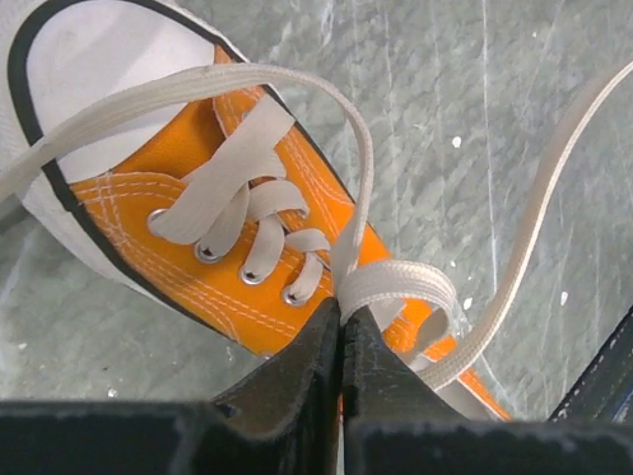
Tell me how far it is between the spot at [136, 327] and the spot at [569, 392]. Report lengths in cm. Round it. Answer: 33
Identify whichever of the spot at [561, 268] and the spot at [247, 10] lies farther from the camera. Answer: spot at [561, 268]
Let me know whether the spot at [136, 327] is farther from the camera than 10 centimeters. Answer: yes
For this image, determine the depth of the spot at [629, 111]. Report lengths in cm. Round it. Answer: 41
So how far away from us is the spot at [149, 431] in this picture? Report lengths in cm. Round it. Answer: 3
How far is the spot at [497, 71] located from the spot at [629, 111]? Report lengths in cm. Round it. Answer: 17
